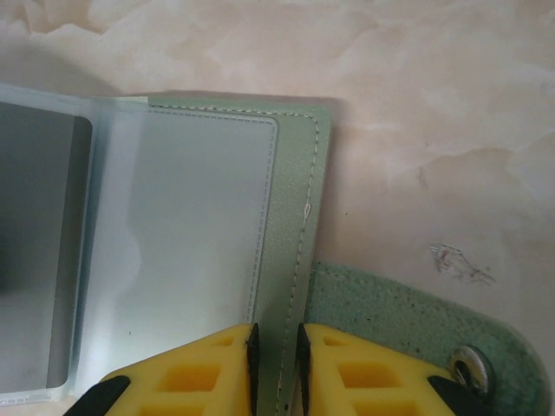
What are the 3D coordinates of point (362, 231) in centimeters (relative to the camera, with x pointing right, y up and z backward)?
(2.3, -0.6, -9.4)

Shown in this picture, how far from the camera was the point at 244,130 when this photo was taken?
0.321 feet

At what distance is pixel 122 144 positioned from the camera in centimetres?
10.7

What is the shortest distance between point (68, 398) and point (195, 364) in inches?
2.95

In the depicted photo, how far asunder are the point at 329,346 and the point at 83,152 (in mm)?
93

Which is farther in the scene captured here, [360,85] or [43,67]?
[43,67]

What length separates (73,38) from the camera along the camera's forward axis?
0.124m

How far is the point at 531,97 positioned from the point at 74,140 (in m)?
0.128

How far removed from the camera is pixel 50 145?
0.336ft

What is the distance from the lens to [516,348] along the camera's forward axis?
0.264ft

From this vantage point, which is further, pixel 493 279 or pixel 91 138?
pixel 91 138

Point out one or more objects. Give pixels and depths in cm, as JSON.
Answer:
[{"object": "card holder", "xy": [299, 199], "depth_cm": 9.3}]

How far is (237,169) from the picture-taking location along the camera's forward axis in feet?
0.321

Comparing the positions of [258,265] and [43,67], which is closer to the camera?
[258,265]

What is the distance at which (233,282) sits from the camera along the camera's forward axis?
97mm

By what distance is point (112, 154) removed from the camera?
0.354 feet

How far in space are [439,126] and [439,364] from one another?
0.060 metres

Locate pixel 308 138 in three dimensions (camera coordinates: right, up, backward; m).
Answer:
(0.008, 0.020, -0.094)
